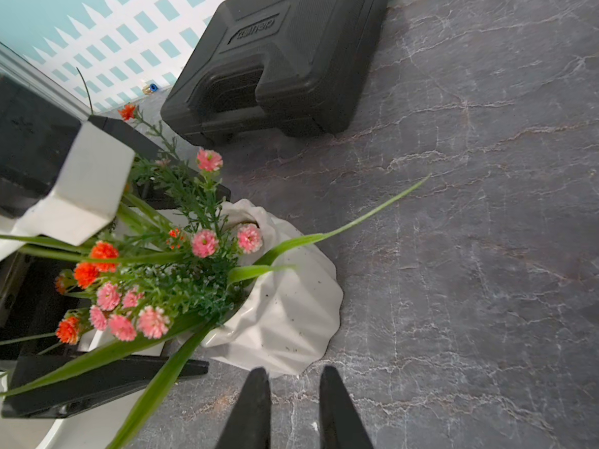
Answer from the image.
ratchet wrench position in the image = not visible
black hard case (x, y) = (280, 47)
